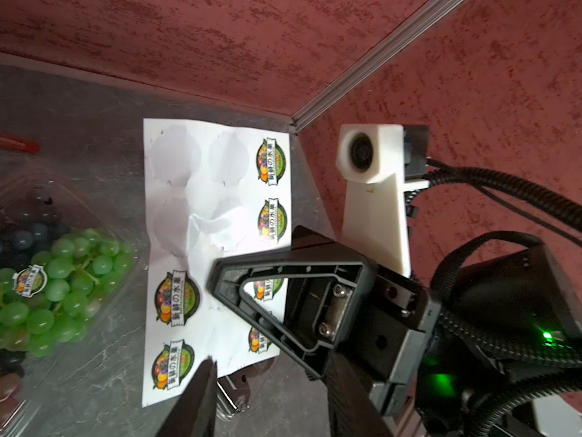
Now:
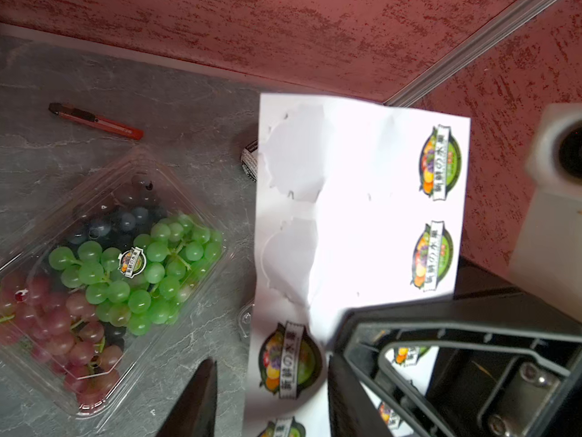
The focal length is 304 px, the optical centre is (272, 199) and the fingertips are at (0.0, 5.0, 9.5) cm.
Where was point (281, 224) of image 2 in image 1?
[163, 202]
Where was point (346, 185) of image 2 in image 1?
[207, 176]
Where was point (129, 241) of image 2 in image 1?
[26, 260]
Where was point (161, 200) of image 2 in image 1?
[63, 215]
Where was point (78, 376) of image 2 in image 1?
out of view
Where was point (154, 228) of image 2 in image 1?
[55, 244]
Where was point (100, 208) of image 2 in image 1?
out of view
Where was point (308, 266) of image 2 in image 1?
[185, 229]
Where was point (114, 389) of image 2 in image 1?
[11, 417]
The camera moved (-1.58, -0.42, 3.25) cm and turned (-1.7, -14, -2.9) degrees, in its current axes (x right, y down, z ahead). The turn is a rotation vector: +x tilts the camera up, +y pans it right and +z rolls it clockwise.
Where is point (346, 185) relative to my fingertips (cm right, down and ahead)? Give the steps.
Match in image 1: (207, 176)
Lens distortion: small
Without the rotation = (207, 176) rotated by (1.7, 14, 2.9) degrees = (284, 166)
Parallax in x = 284 − 346 = -62 px
Pixels from centre = 284 − 272 = 12 px
Depth = (focal length × move right − pixels from centre × move ahead) ÷ parallax = (304 × (-1.58) − 12 × 3.25) ÷ (-62) = (-480.32 − 39) ÷ (-62) = -519.32 ÷ (-62) = 8.4 cm
Right of the camera = (x − centre x) × depth ÷ focal length = (346 − 272) × 8.4 ÷ 304 = 2.0 cm
Down from the camera = (y − centre y) × depth ÷ focal length = (185 − 199) × 8.4 ÷ 304 = -0.4 cm
From the fingertips = (right, down, depth) − fingertips = (2.0, -0.4, 8.4) − (0.0, 5.0, 9.5) = (2.0, -5.4, -1.1) cm
Would the fingertips close on that exact spot? no
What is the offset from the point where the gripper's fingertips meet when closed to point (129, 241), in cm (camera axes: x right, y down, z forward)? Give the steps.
Match in image 1: (26, 260)
Lens distortion: small
Without the rotation = (26, 260) rotated by (1.7, 14, 2.9) degrees = (129, 234)
Parallax in y = 234 − 241 = -7 px, too small to triangulate
Depth by eye ≈ 29.2 cm
Right of the camera ≈ -13.8 cm
Down from the camera ≈ 3.8 cm
From the fingertips = (right, down, depth) − fingertips = (-13.8, 3.8, 29.2) − (0.0, 5.0, 9.5) = (-13.8, -1.2, 19.7) cm
Would the fingertips close on that exact spot? no
